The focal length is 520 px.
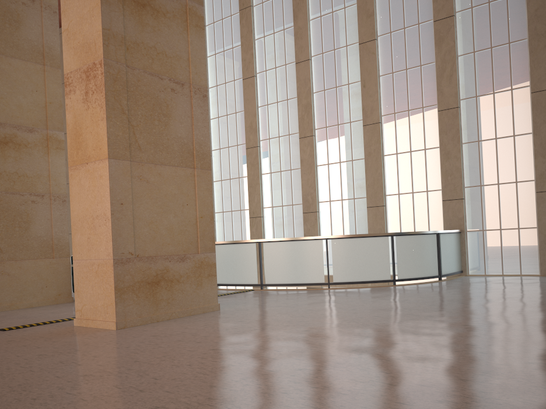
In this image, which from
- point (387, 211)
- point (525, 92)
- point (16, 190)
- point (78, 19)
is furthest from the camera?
point (387, 211)

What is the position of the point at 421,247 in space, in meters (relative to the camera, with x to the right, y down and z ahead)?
(5.04, 1.46, 17.43)

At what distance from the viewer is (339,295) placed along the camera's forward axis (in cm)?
1480

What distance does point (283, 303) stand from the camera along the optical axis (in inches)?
536

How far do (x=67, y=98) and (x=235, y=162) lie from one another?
15536 mm

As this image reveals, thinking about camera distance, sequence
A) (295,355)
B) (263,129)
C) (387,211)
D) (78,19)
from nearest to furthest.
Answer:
(295,355), (78,19), (387,211), (263,129)

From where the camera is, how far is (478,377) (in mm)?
5655

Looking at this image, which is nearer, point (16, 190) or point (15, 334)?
point (15, 334)

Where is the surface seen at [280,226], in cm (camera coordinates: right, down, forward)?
(38, 110, 2505)

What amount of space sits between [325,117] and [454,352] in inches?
698

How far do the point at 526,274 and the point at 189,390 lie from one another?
1609 centimetres

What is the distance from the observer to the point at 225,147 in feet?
89.8

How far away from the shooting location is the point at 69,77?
1159cm

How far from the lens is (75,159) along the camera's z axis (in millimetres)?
11405

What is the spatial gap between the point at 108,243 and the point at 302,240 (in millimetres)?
7969

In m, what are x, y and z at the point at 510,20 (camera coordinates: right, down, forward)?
(8.56, -6.60, 19.07)

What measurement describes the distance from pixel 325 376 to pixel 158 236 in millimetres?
6516

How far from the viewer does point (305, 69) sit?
79.7 ft

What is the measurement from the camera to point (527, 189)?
1847 centimetres

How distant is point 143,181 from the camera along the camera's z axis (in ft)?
37.4

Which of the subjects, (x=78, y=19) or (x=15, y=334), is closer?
(x=15, y=334)

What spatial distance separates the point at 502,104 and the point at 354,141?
6.10 meters

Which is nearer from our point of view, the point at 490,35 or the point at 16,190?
the point at 16,190
